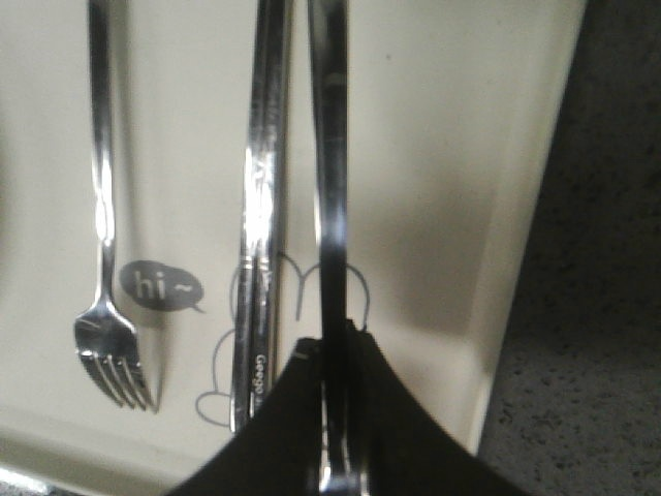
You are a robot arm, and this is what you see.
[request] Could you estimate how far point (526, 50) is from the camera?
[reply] about 136 mm
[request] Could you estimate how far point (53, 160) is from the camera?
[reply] about 177 mm
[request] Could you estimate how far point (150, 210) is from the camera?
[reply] about 173 mm
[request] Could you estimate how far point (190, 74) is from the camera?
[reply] about 159 mm
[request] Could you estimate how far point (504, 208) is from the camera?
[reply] about 144 mm
